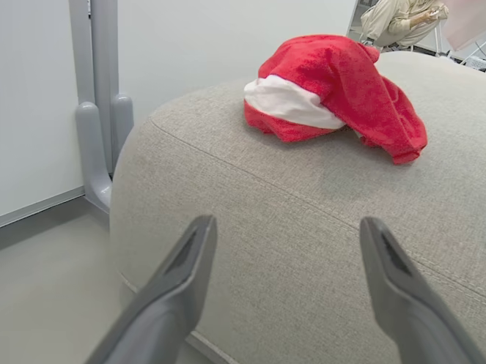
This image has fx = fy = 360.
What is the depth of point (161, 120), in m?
0.410
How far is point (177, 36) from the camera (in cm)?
71.0
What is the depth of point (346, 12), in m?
1.169
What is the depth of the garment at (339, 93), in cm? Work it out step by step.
Actual size ≈ 15.7 cm
Opposite edges: (259, 77), (413, 109)
Size in pixels = √((413 - 259)² + (109 - 77)²) = 157 px
Depth = focal length × actual size / size in pixels = 360 × 15.7 / 157 = 36.0 cm
